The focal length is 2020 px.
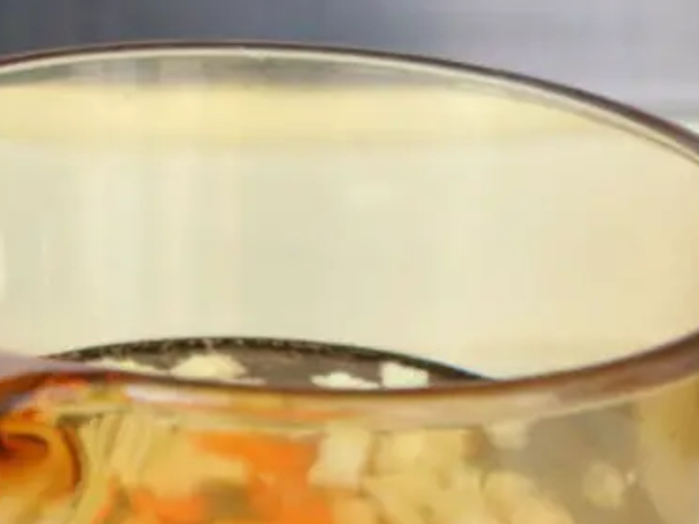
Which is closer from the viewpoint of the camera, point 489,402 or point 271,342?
point 489,402

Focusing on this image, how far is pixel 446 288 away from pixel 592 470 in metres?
0.20

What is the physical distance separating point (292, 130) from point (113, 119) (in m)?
0.05

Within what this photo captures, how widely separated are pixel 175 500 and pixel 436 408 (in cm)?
5

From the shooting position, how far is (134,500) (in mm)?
348

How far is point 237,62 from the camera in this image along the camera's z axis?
0.52 m

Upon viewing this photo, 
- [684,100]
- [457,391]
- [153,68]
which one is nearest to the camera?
[457,391]

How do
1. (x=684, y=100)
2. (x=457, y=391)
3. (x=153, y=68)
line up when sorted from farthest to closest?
(x=684, y=100) > (x=153, y=68) > (x=457, y=391)

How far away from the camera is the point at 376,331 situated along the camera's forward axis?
0.59m

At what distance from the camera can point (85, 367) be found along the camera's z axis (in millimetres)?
325

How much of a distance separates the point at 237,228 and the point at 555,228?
0.11 meters

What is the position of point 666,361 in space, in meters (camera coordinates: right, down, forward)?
(0.06, 0.02, 0.36)

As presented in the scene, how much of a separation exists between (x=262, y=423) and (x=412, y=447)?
28 millimetres

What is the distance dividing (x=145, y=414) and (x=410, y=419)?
44mm

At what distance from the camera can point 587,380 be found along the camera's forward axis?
35 cm

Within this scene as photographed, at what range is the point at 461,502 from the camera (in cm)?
37

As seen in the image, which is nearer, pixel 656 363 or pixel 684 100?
pixel 656 363

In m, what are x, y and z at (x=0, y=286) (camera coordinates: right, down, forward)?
(-0.09, 0.01, 0.52)

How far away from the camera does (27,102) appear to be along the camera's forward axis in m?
0.50

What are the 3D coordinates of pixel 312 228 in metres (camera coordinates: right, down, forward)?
(-0.01, -0.01, 0.60)

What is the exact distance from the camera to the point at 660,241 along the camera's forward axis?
0.48 metres

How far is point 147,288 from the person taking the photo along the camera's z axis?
57 centimetres

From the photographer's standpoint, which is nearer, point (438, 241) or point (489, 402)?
point (489, 402)
